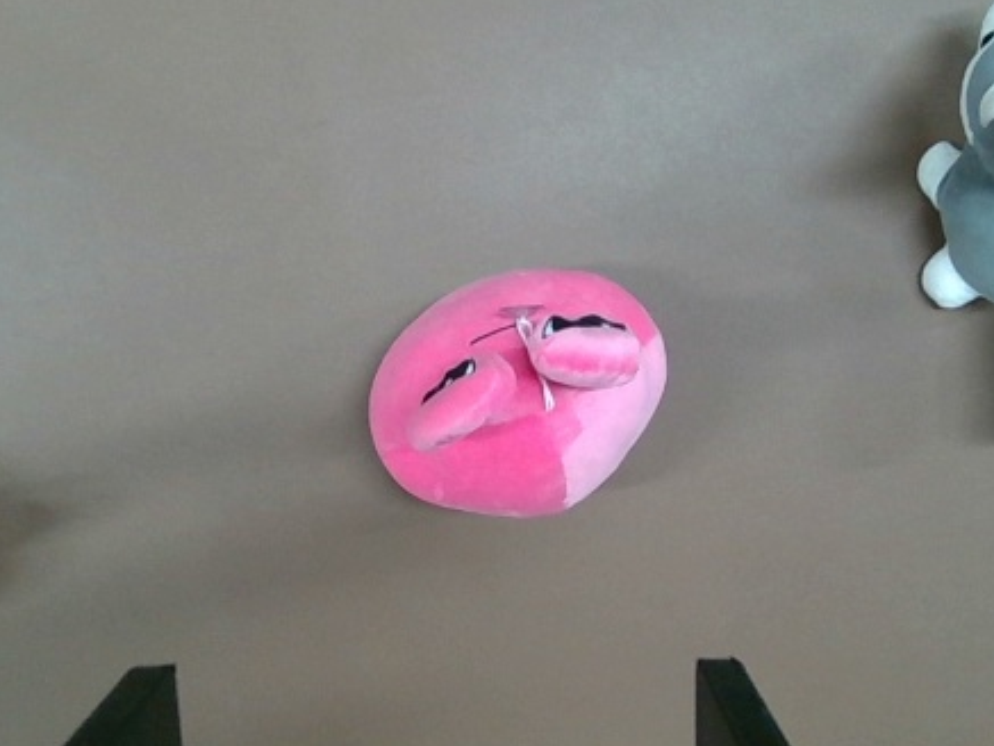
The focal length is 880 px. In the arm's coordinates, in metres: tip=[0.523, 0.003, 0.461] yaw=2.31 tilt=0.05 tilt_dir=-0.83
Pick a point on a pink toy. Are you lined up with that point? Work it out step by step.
Pink toy: at (519, 390)
Spot straight below the gripper: (494, 417)
Offset right in the image ≈ 0.011 m
Offset up in the image ≈ 0.008 m
Image right, in the arm's axes = (cos(yaw), sin(yaw)) = (cos(2.31), sin(2.31)) = (-0.674, 0.739)
Image up, in the arm's axes = (-sin(yaw), cos(yaw)) = (-0.739, -0.674)
Move = offset right × image right + offset up × image up = 0.011 × (-0.674, 0.739) + 0.008 × (-0.739, -0.674) = (-0.013, 0.003) m
New position = tip + move = (0.523, 0.003) + (-0.013, 0.003) = (0.510, 0.006) m
Length of the move = √((-0.013)² + 0.003²) = 0.013 m
Lined up (within 0.02 m)? 0.013 < 0.02, so yes
